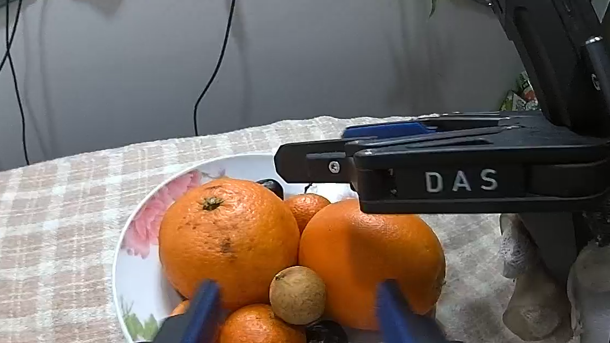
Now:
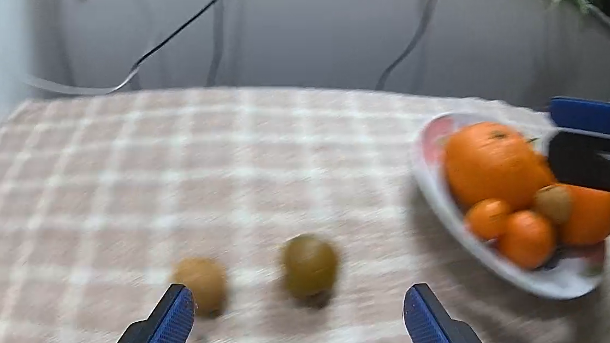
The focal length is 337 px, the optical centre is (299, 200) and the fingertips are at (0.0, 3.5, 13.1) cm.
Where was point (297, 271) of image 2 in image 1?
out of view
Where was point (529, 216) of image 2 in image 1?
[258, 316]
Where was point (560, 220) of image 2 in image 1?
[297, 320]
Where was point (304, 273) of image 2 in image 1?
out of view
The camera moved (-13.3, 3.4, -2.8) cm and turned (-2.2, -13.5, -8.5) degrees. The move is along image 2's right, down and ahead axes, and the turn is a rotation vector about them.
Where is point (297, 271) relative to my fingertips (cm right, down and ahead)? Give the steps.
Match in image 1: out of view, so can't triangulate
Depth by eye ≈ 15.5 cm
Right of the camera = (x − centre x) × depth / focal length = (297 − 299) × 15.5 / 337 = -0.1 cm
Down from the camera = (y − centre y) × depth / focal length = (271 − 200) × 15.5 / 337 = 3.3 cm
Offset = (right, down, depth) − fingertips = (-0.1, 3.3, 15.5) − (0.0, 3.5, 13.1) = (-0.1, -0.2, 2.4) cm
Between the fingers? no
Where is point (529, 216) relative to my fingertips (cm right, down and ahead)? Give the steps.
Match in image 1: (258, 316)
Lens distortion: too large to triangulate
Depth by eye ≈ 16.9 cm
Right of the camera ≈ 13.9 cm
Down from the camera ≈ 1.0 cm
Offset = (right, down, depth) − fingertips = (13.9, 1.0, 16.9) − (0.0, 3.5, 13.1) = (13.9, -2.5, 3.8) cm
Between the fingers? no
